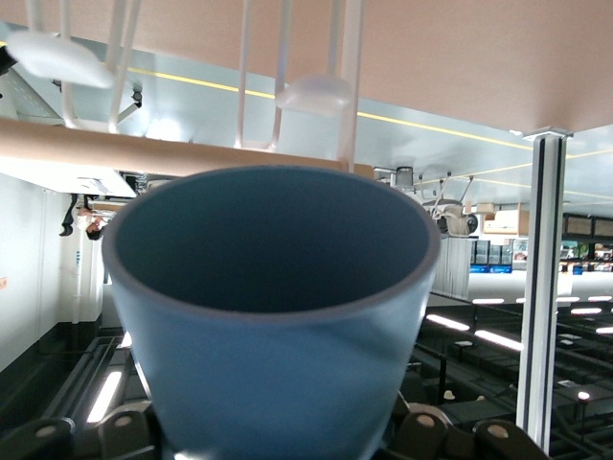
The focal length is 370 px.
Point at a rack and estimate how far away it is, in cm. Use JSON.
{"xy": [351, 58], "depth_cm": 18.3}
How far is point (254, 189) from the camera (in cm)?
11.8
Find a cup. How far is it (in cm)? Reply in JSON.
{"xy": [273, 316], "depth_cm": 6.7}
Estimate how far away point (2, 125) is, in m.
0.119
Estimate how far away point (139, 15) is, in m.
0.331
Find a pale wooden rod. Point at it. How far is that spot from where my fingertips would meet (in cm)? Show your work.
Where the fingertips would meet: at (286, 374), depth ≈ 16.4 cm
Pale wooden rod: at (58, 143), depth ≈ 12.4 cm
Forward = object depth − fingertip depth = 12.4 − 16.4 = -4.0 cm
Right of the fingertips ≈ -7.4 cm
Down from the fingertips ≈ -9.3 cm
Distance = √(forward² + right² + down²) = √((-4.0)² + (-7.4)² + (-9.3)²) = 12.5 cm
